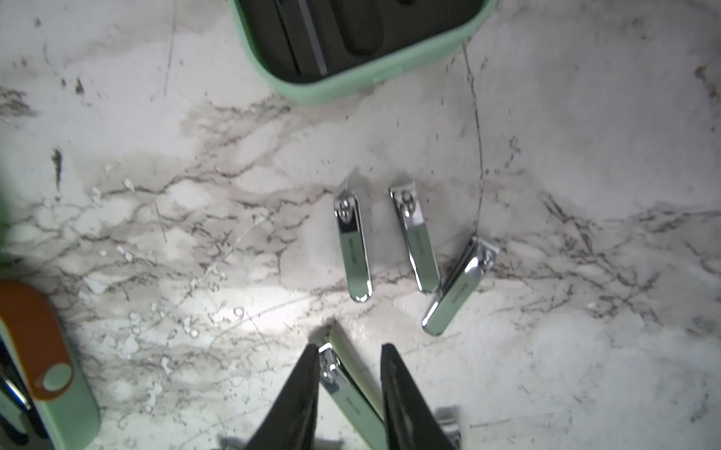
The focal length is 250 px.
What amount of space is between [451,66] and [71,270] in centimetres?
22.2

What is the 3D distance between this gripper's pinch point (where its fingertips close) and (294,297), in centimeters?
5.5

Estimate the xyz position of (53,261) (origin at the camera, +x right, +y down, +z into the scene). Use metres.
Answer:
(-0.162, 0.022, 0.137)

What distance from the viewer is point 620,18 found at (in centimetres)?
11.7

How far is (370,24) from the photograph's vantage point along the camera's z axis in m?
0.11

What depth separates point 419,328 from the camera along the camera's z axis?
14.0 centimetres

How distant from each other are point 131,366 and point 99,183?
0.10 meters

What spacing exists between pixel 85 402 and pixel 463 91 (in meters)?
0.26

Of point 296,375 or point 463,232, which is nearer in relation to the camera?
point 296,375

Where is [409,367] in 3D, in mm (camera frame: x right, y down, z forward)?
(33, 79, 143)

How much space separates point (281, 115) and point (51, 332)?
0.542 feet

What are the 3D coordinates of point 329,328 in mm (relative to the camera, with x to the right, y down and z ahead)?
(-13, 57, 141)

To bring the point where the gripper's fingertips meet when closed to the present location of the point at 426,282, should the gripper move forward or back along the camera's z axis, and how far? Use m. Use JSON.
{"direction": "forward", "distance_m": 0.036}

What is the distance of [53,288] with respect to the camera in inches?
5.46

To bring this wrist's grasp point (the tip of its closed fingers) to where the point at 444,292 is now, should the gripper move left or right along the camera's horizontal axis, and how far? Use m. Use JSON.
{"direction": "right", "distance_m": 0.047}

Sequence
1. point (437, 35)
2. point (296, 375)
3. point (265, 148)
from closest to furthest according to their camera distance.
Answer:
1. point (296, 375)
2. point (437, 35)
3. point (265, 148)

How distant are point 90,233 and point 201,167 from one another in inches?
2.77

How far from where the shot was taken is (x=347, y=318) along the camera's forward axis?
0.14 meters

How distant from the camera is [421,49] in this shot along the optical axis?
10.3 centimetres

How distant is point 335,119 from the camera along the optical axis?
12.4cm

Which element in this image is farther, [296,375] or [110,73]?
[110,73]

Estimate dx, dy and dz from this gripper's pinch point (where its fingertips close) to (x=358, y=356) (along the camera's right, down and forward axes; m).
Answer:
(0.003, 0.022, 0.048)

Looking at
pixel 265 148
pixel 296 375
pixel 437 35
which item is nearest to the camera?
pixel 296 375

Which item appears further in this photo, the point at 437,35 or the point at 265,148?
the point at 265,148

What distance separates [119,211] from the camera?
0.13 metres

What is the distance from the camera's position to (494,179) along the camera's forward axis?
0.13 m

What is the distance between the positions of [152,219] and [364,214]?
0.365ft
